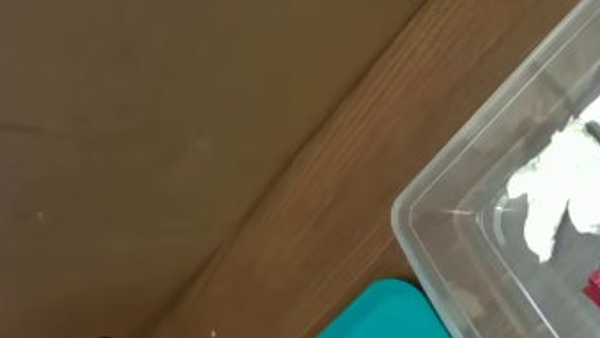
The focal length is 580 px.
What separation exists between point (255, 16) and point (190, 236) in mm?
308

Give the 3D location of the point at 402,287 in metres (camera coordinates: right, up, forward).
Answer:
(0.094, -0.108, 0.518)

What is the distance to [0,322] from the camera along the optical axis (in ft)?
2.197

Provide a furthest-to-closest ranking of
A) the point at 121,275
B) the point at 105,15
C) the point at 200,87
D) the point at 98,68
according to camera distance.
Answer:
the point at 121,275 → the point at 200,87 → the point at 98,68 → the point at 105,15

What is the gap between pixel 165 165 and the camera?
578 millimetres

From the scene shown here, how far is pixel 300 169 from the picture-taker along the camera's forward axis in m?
0.643

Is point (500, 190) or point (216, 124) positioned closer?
point (500, 190)

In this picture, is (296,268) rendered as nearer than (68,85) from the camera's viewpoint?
No

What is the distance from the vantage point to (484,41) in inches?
19.02

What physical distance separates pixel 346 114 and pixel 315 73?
0.062 metres

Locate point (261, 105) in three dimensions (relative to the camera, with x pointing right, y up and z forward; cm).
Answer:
(-3.5, 6.1, 56.6)

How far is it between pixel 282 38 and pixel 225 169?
0.570 ft

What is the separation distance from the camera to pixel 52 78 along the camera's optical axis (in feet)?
1.472

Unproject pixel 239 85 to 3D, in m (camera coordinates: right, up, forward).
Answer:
(-0.052, 0.075, 0.532)

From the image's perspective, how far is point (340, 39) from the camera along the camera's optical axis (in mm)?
537

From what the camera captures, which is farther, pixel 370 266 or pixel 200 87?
pixel 370 266

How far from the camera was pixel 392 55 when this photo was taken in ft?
1.834

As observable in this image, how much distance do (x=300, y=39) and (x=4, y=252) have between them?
335 millimetres

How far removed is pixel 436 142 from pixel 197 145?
228 millimetres

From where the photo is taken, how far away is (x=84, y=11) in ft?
1.364

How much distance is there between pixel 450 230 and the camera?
0.468 meters

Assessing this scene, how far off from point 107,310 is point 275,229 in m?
0.245

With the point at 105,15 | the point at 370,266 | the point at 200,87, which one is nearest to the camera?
the point at 105,15
